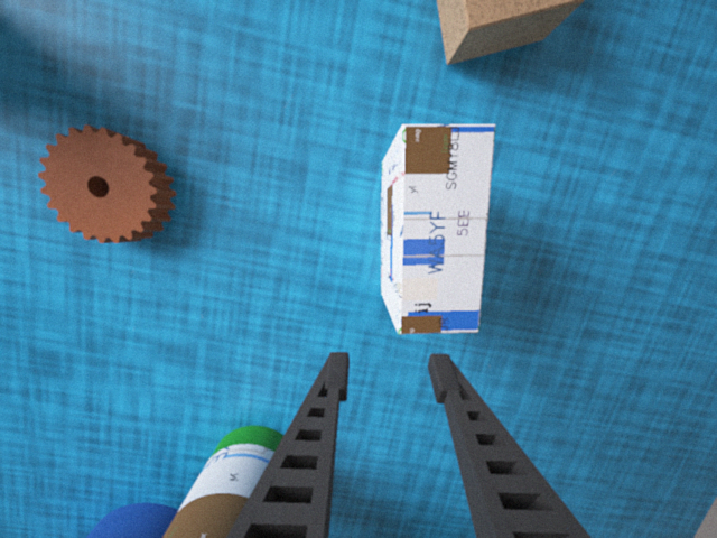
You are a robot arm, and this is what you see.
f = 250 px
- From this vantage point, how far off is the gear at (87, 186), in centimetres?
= 12.9
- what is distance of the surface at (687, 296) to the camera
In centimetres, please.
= 16.6
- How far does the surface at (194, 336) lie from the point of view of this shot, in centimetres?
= 16.2
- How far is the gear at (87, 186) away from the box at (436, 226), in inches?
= 6.8
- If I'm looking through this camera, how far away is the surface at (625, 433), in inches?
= 7.3
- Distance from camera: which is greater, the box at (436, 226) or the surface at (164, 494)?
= surface at (164, 494)
